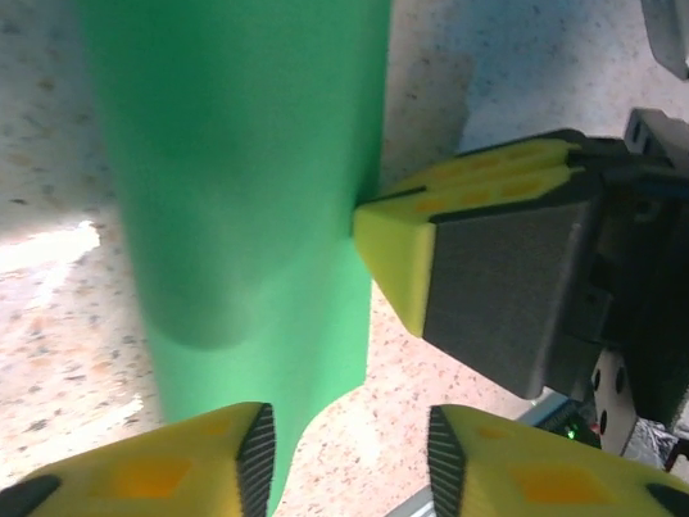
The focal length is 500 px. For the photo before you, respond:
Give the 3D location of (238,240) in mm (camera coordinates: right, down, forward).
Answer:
(-27, -5, 126)

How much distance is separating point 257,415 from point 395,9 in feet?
0.34

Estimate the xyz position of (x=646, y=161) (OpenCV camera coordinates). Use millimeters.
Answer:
(71, -23, 116)

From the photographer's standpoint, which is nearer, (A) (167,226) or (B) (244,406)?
(B) (244,406)

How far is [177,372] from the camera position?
0.14 meters

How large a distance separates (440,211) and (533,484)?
0.236ft

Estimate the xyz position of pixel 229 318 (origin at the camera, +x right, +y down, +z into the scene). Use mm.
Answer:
(-31, 16, 136)

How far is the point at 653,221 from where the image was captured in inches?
4.39

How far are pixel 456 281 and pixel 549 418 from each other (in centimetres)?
33.0

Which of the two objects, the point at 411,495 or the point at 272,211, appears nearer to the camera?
the point at 272,211

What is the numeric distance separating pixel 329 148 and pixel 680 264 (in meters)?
0.09

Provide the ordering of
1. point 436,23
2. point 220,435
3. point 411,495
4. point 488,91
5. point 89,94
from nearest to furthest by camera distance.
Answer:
point 220,435, point 89,94, point 436,23, point 488,91, point 411,495

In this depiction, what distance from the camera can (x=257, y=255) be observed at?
0.431 feet

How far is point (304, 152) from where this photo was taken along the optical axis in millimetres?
126

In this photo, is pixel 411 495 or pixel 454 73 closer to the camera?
pixel 454 73

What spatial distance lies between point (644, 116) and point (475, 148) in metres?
0.05

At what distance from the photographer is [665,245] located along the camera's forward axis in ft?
0.36

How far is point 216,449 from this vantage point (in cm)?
7.0

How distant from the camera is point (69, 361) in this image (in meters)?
0.12

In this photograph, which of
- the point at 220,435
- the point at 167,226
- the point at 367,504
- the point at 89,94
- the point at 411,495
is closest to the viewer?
the point at 220,435

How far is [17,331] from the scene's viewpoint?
0.11m

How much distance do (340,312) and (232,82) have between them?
9.1 cm

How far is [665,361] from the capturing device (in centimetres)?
10.9
